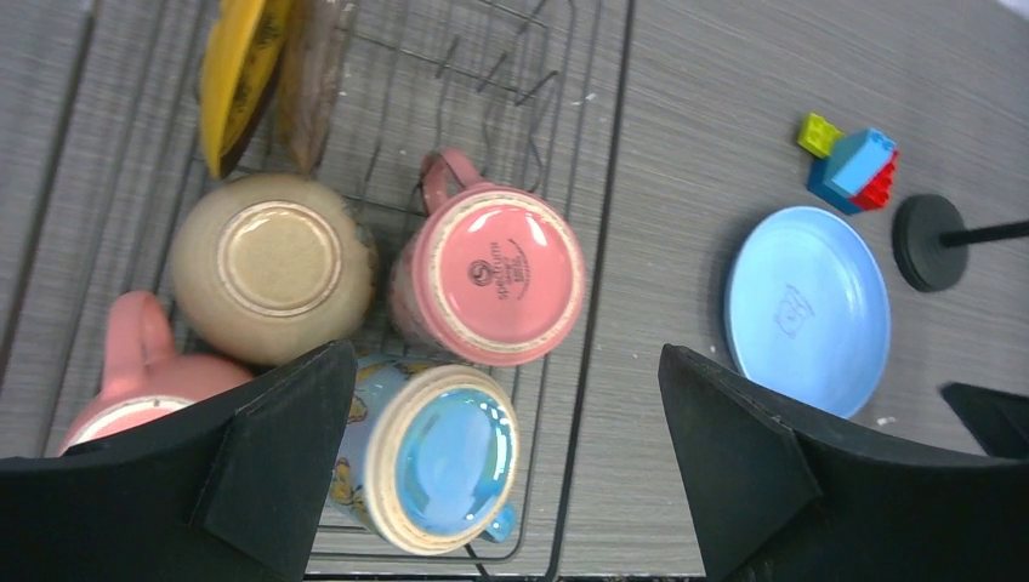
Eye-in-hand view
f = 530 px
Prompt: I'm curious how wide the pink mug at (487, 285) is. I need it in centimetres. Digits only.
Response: 8.4

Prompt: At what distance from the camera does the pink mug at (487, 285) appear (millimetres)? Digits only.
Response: 242

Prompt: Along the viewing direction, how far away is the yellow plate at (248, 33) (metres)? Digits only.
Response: 0.216

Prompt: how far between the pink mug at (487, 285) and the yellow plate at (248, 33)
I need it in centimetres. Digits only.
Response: 14.6

